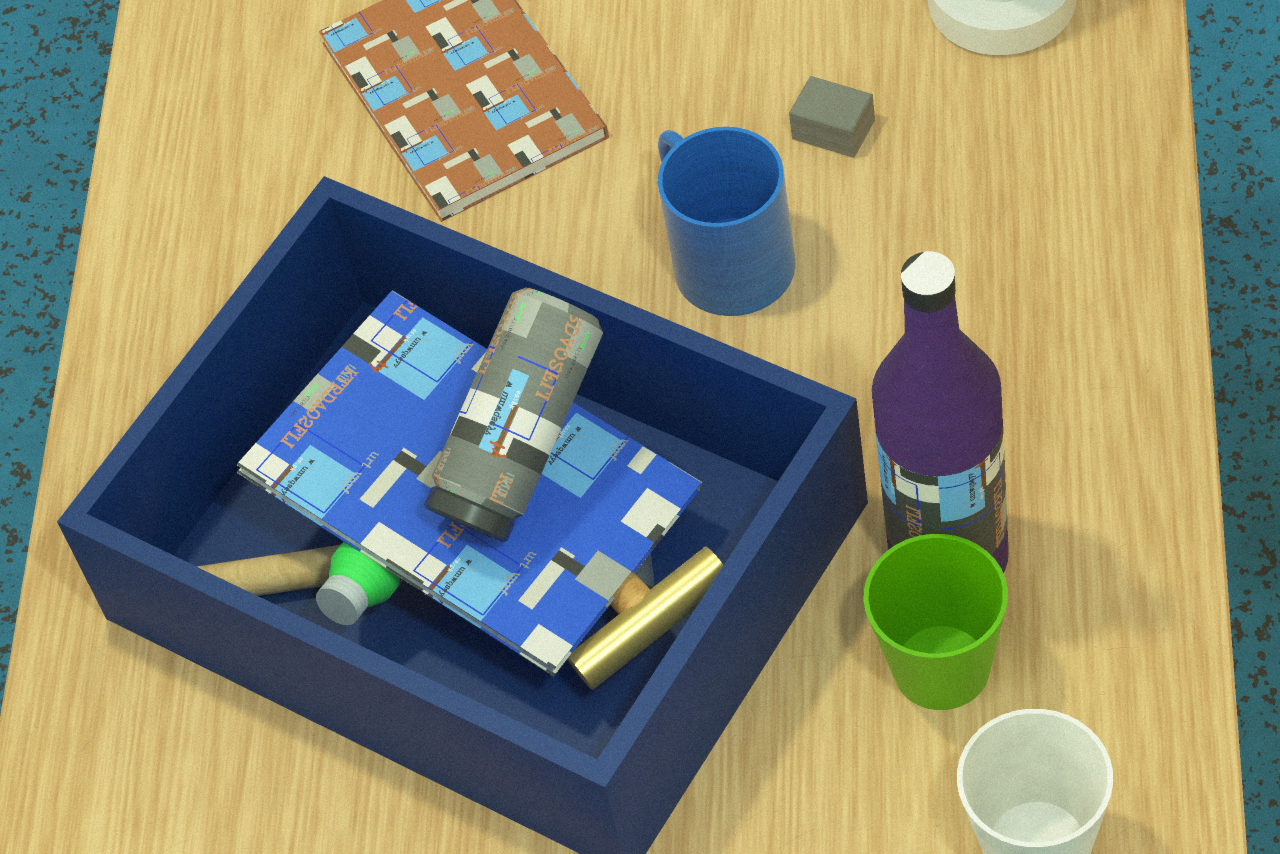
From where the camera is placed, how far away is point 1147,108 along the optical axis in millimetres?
2224

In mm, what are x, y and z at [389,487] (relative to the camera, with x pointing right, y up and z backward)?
(-156, -38, -2010)

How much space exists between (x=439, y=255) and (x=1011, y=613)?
1.429 feet

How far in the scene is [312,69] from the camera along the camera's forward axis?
2.335 metres

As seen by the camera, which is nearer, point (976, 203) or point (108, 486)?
point (108, 486)

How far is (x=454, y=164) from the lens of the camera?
2.252m

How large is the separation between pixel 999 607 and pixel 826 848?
0.179m

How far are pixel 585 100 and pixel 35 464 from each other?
3.145ft

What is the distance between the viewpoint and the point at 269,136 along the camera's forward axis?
7.560 feet

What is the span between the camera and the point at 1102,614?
2008 mm

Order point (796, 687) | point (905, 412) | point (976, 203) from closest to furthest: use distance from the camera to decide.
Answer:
point (905, 412) → point (796, 687) → point (976, 203)

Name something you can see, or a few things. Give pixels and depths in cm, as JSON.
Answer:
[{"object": "bottle", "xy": [940, 421], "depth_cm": 186.3}]

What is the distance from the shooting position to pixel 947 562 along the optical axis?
6.446 feet

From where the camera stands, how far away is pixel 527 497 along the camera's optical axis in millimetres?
1964

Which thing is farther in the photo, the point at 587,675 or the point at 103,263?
the point at 103,263

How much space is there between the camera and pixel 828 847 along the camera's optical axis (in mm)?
1941

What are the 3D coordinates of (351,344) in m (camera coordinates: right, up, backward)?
(-0.185, 0.053, -2.063)

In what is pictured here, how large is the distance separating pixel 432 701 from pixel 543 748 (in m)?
0.075
